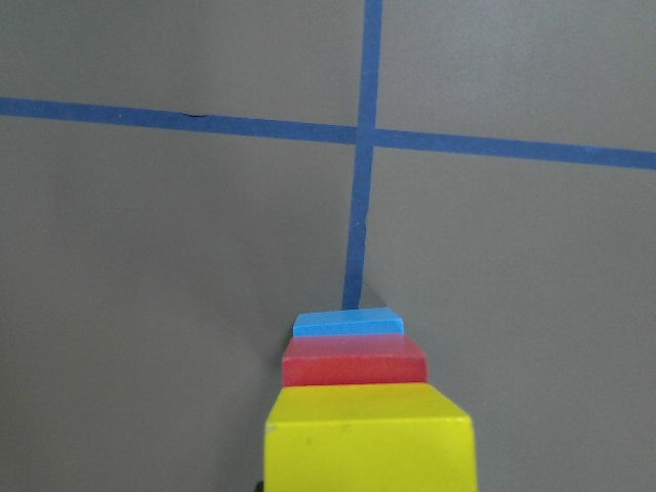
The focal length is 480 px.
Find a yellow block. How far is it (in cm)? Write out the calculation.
Pixel: (354, 438)
Edge pixels: (265, 437), (473, 437)
Apparent size = 473 - 265 = 208 px
Actual size ≈ 5.7 cm
Distance from the camera = focal length * actual size / apparent size = 480 * 5.7 / 208 = 13.2 cm
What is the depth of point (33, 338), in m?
0.261
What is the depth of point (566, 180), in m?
0.263
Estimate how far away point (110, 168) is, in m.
0.263
